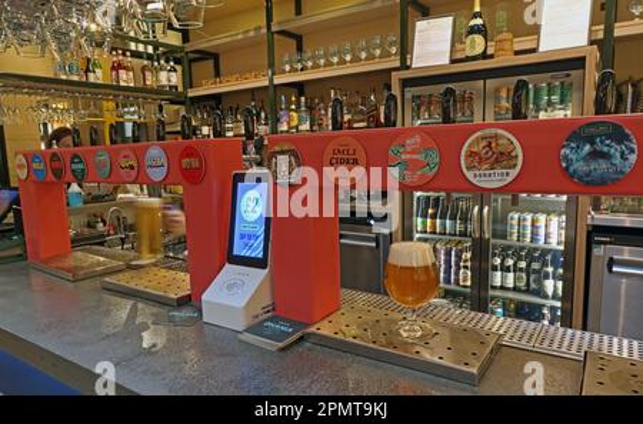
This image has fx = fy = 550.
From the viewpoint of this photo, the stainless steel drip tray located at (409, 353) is 36.5 inches away.
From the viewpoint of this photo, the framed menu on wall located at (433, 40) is 100.8 inches away.
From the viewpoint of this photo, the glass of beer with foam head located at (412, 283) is 37.5 inches away.
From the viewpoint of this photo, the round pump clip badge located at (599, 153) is 31.2 inches away.
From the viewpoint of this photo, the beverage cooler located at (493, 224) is 104.1 inches away.
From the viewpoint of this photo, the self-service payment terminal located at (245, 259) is 45.9 inches away.
